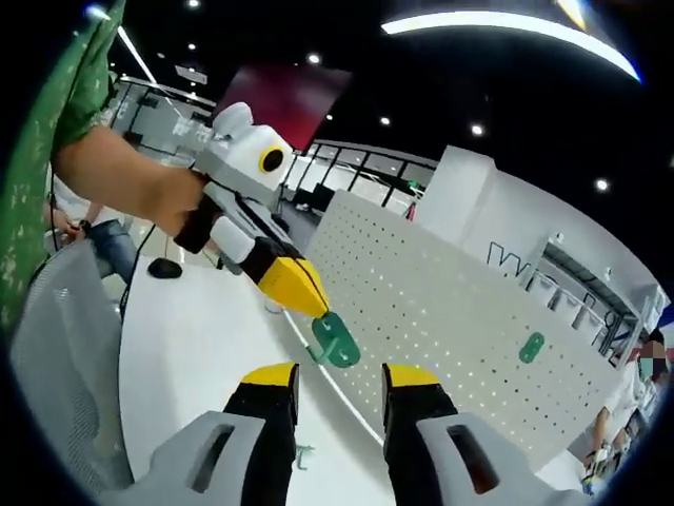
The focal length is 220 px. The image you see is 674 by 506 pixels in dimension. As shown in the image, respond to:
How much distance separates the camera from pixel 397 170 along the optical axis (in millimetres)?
3895

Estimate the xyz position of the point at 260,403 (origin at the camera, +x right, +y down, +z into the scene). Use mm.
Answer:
(-28, 51, 64)

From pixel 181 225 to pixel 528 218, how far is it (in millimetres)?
2974

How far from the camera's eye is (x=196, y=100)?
385.7cm

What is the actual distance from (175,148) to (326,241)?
6.480 metres

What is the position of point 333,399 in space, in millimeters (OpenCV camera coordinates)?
(-15, 284, 396)

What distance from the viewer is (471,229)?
2.418 metres

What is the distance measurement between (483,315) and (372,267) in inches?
8.88

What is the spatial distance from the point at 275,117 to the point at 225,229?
0.698 meters

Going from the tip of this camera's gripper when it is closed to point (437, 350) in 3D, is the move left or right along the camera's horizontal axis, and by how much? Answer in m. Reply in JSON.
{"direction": "right", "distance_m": 0.140}

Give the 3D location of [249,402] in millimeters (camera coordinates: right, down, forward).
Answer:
(-33, 50, 63)

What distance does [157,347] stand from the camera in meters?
0.272

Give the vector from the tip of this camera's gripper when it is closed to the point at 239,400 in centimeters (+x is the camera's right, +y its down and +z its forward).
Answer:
(-4.8, -0.5, -6.4)

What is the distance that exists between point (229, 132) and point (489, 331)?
0.384 metres

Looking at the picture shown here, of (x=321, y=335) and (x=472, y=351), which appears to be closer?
(x=321, y=335)

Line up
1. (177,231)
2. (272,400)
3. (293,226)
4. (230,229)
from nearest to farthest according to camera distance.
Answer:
(272,400)
(230,229)
(177,231)
(293,226)

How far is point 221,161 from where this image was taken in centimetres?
14.1

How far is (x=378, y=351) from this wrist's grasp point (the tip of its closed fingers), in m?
0.278

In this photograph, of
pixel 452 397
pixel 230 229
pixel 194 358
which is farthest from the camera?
pixel 194 358

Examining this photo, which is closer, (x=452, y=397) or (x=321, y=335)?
(x=321, y=335)

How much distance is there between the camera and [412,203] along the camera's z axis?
2626 mm

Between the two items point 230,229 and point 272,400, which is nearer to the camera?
point 272,400

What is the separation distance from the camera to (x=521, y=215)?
196.8cm

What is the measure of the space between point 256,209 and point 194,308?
0.377 m

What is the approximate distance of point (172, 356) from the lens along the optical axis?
279 mm

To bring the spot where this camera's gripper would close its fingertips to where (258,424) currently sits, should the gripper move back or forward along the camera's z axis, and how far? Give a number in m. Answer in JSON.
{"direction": "back", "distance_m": 0.076}

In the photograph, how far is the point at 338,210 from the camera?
521 mm
